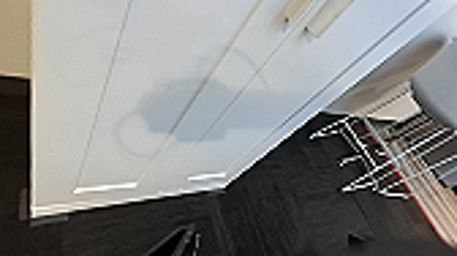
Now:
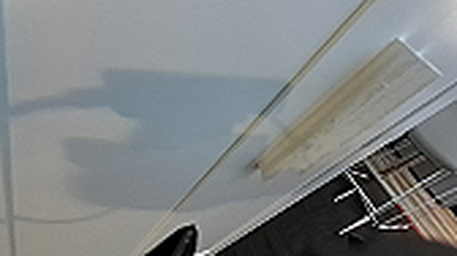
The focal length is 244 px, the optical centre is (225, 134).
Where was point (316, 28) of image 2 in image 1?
out of view
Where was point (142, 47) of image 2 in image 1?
out of view
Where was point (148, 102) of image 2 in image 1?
out of view
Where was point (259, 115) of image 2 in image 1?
out of view
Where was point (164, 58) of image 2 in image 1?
out of view
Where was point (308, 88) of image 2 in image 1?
out of view
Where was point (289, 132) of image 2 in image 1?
out of view
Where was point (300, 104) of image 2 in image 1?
out of view
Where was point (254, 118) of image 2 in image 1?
out of view
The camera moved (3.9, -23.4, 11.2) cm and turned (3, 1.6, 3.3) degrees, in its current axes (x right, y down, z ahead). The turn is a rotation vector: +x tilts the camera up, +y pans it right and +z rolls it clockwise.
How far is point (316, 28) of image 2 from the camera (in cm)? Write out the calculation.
In image 1: out of view, so can't triangulate
Depth by eye ≈ 18.0 cm
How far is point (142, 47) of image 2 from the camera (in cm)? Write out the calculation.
In image 1: out of view, so can't triangulate
Depth by eye ≈ 13.5 cm
